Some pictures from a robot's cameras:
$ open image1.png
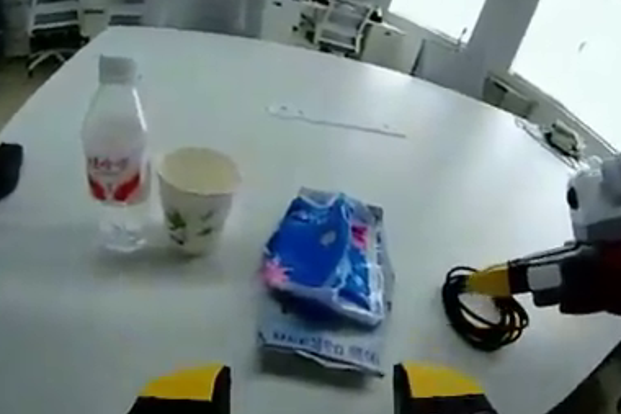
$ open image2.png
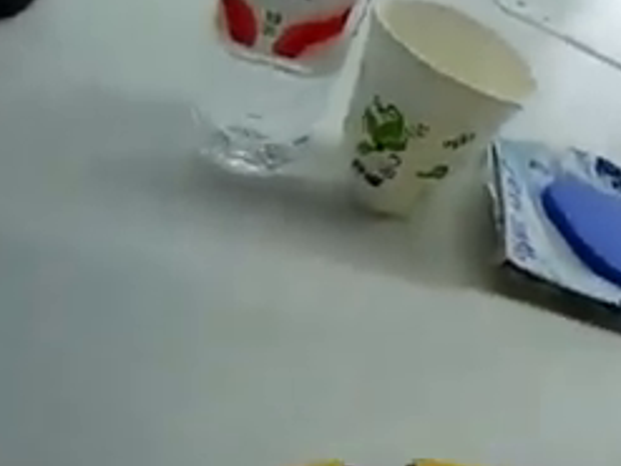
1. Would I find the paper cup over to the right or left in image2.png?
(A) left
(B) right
(B) right
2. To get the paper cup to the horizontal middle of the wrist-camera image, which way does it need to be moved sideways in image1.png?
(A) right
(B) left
(A) right
